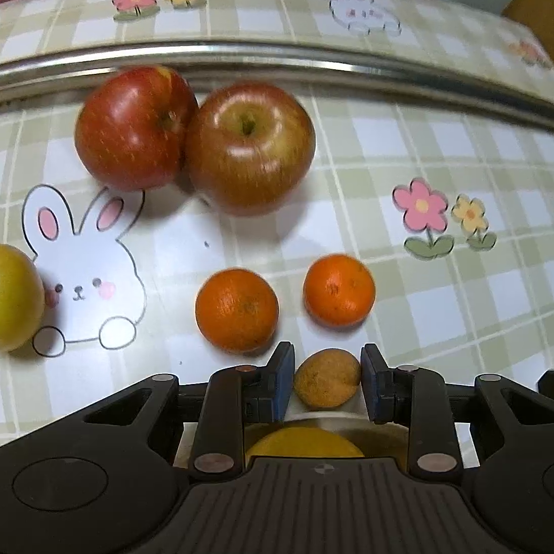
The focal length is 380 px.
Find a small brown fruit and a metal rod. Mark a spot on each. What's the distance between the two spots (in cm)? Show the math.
Small brown fruit: at (327, 378), depth ≈ 14.1 cm
Metal rod: at (204, 60), depth ≈ 19.0 cm
Offset in the image plane ≈ 17.8 cm
Depth offset = 19.0 - 14.1 = 4.9 cm
Straight-line distance = sqrt(offset in the image plane^2 + depth offset^2) = sqrt(17.8^2 + 4.9^2) = 18.5 cm
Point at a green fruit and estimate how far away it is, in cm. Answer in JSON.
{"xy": [12, 282], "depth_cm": 11.1}
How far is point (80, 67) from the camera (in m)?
0.163
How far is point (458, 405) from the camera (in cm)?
9.1
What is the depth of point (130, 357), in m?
0.151
